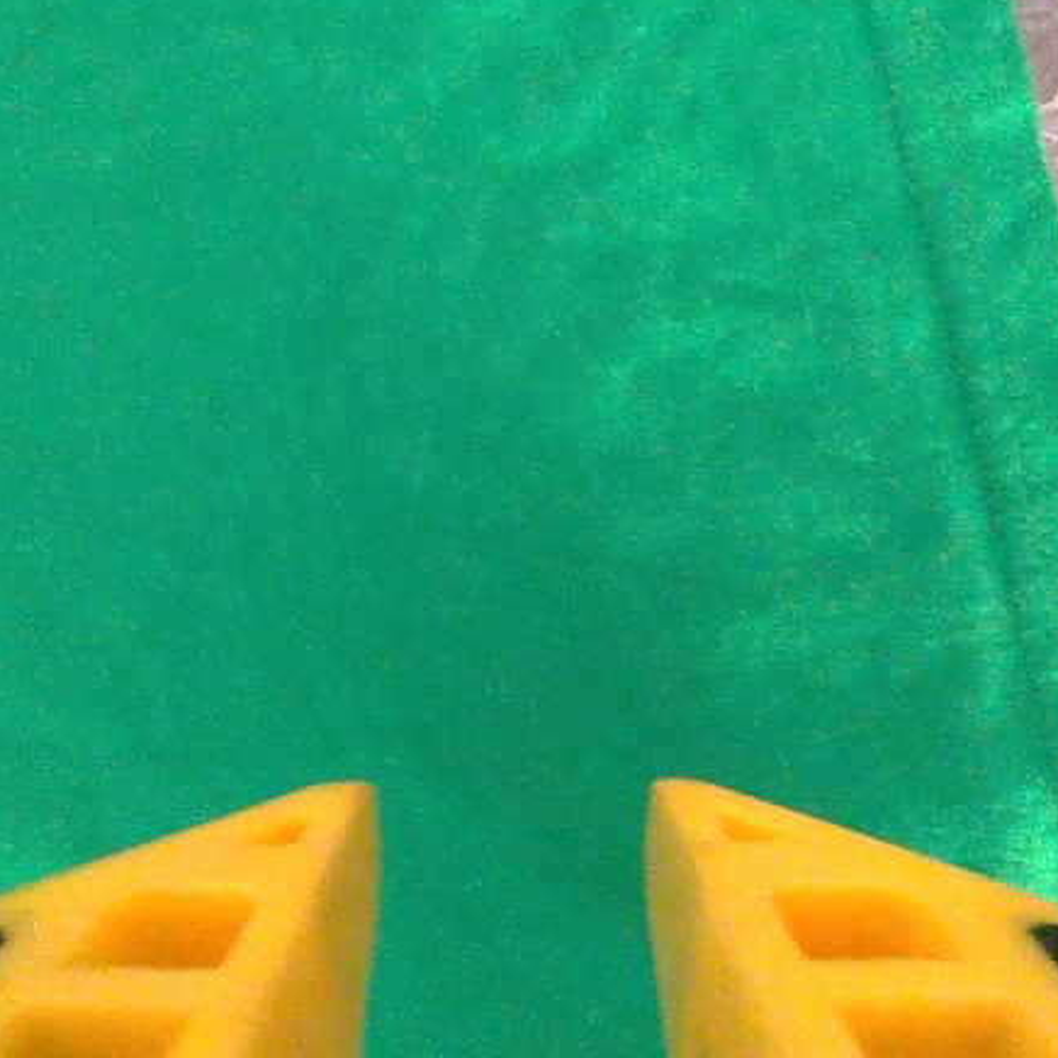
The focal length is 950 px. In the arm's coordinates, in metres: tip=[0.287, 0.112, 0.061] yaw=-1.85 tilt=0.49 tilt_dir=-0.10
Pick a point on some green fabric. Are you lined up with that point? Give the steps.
Green fabric: pixel (477, 353)
Going straight down, the gripper lands at: (544, 716)
Gap right in the image: about -0.009 m
Gap up in the image: about 0.053 m
Image right, in the arm's axes = (cos(yaw), sin(yaw)) = (cos(-1.85), sin(-1.85)) = (-0.276, -0.961)
Image up, in the arm's axes = (-sin(yaw), cos(yaw)) = (0.961, -0.276)
Move = gap right * image right + gap up * image up = -0.009 * (-0.276, -0.961) + 0.053 * (0.961, -0.276) = (0.053, -0.006) m
New position = tip + move = (0.287, 0.112) + (0.053, -0.006) = (0.340, 0.106) m
Length of the move = sqrt(0.053^2 + (-0.006)^2) = 0.053 m
Lined up (within 0.02 m)? 0.053 >= 0.02, so no
